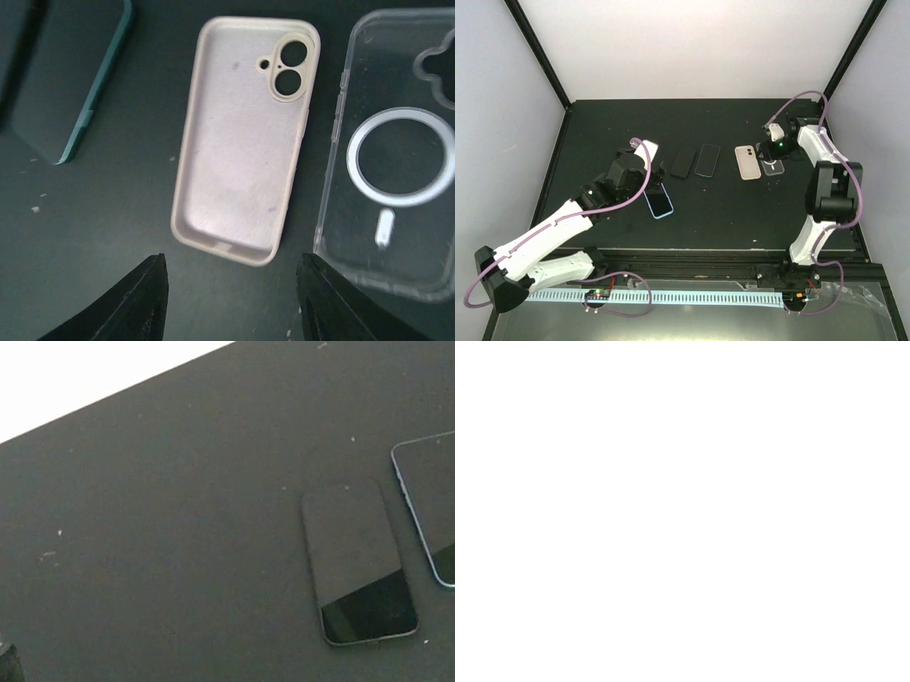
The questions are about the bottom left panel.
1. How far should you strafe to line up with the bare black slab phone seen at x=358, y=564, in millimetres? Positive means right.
90
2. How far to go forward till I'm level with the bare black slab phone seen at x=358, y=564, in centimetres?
25.6
